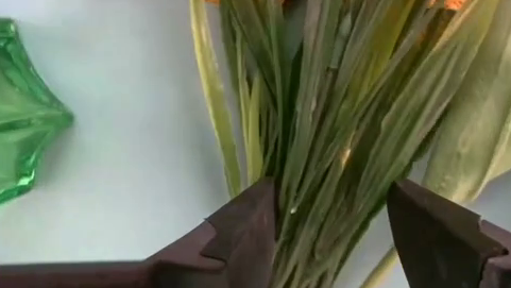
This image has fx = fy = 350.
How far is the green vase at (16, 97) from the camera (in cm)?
11.5
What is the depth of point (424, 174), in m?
0.111
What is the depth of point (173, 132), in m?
0.119
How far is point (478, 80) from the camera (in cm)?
10.1
